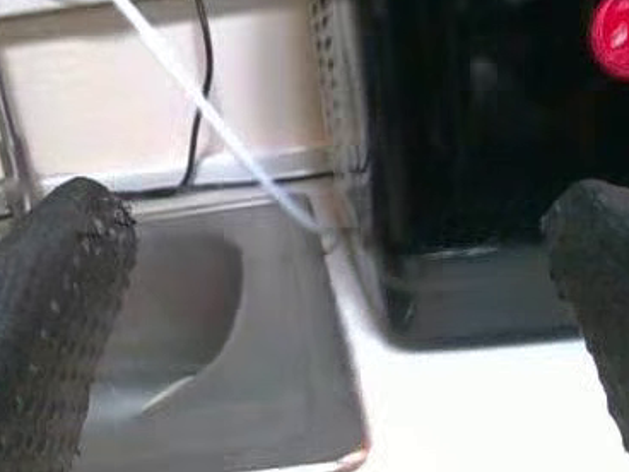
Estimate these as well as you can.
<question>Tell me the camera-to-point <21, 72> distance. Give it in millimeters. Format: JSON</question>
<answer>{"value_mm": 631}</answer>
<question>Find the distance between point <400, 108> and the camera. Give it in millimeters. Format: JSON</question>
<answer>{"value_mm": 301}</answer>
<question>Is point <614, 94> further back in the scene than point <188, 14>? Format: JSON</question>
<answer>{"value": false}</answer>
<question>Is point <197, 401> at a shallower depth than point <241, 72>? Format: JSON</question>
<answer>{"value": true}</answer>
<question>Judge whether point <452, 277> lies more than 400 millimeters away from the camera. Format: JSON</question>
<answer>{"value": false}</answer>
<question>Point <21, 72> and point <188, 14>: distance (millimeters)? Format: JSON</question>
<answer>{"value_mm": 170}</answer>
